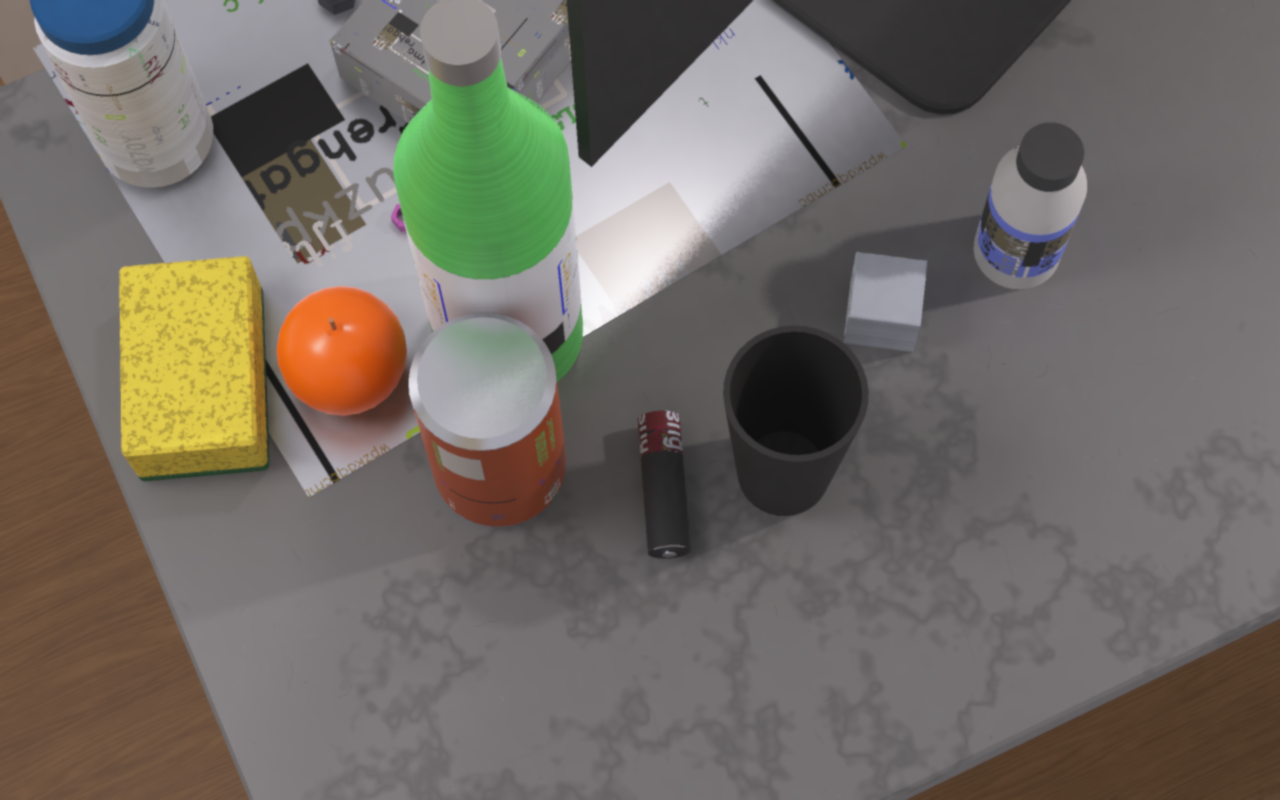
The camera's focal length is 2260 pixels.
What's the distance from my viewpoint to the cube at x=885, y=301, in cm? Use a full sentence.
Answer: The depth of the cube at x=885, y=301 is 111.3 centimeters.
how far away is the battery at x=664, y=485 from the camera in this shot
In cm, please. Use a full sentence.
Answer: The distance from the camera to the battery at x=664, y=485 is 109.6 centimeters.
Please determine how far apart the bottle at x=1032, y=207 and the point at x=325, y=5 are. In cm, please. Use a full sentence.
Answer: In the real scene, the bottle at x=1032, y=207 and the point at x=325, y=5 are separated by 39.8 centimeters, point to point.
